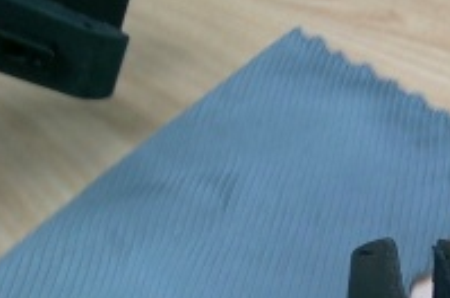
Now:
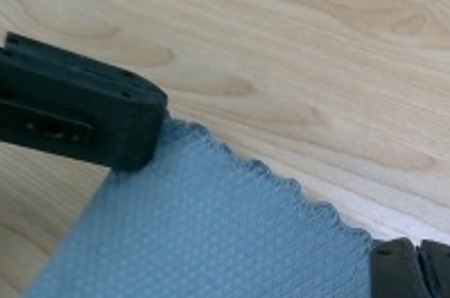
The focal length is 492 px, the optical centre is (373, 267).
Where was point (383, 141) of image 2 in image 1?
[449, 35]
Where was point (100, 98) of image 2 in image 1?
moved
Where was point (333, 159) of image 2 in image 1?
[408, 45]
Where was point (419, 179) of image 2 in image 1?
out of view
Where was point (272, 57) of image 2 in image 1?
out of view
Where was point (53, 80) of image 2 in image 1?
moved
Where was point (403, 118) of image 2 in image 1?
out of view
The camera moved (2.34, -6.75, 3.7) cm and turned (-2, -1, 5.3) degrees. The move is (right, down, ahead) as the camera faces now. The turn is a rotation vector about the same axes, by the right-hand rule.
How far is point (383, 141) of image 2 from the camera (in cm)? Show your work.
In image 1: (449, 35)
Lens distortion: small
With the camera's turn undone = (449, 35) rotated by (2, 1, -5.3) degrees = (436, 6)
Parallax in y = 6 - 141 = -135 px
Pixels from centre = 6 - 267 = -261 px
Depth = (focal length × move down - pixels from centre × move ahead) / parallax = (492 × (-6.75) - (-261) × 3.7) / (-135) = (-3321 - (-965.7)) / (-135) = -2355.3 / (-135) = 17.4 cm
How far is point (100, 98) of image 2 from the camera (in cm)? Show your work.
In image 1: it moved, so can't triangulate
Depth by eye ≈ 12.8 cm
